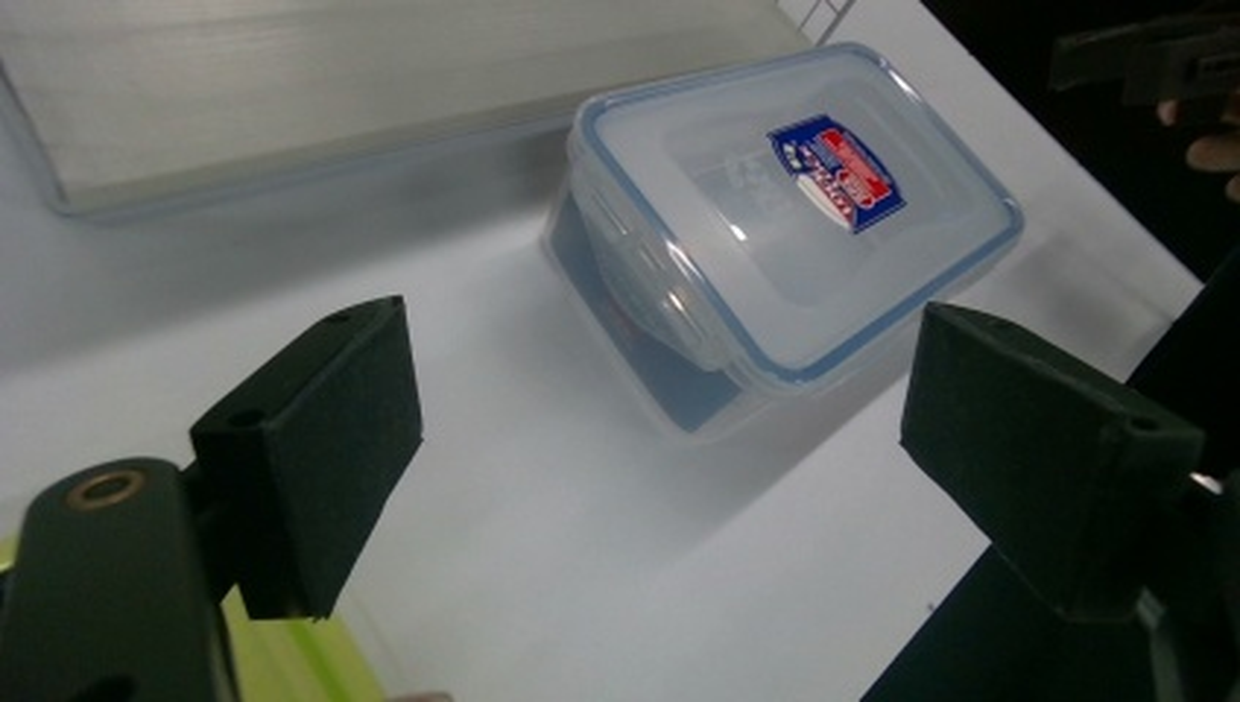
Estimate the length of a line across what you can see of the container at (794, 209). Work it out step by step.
Actual span ≈ 12.0 cm
Edges: (677, 80), (881, 339)
Apparent span = √((881 − 677)² + (339 − 80)²) = 330 px
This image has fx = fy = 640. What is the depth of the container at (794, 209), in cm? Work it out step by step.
Depth = focal length × actual span ÷ apparent span = 640 × 12.0 ÷ 330 = 23.3 cm
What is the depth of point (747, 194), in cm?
21.9
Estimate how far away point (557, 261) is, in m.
0.262
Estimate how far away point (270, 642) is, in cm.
16.5
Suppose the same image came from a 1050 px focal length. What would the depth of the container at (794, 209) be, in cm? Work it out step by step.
Depth = focal length × actual span ÷ apparent span = 1050 × 12.0 ÷ 330 = 38.2 cm
